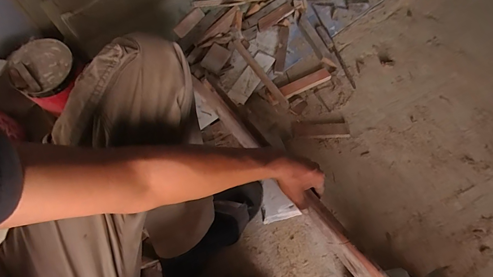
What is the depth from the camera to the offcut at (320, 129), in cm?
82.5
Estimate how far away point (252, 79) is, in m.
0.879
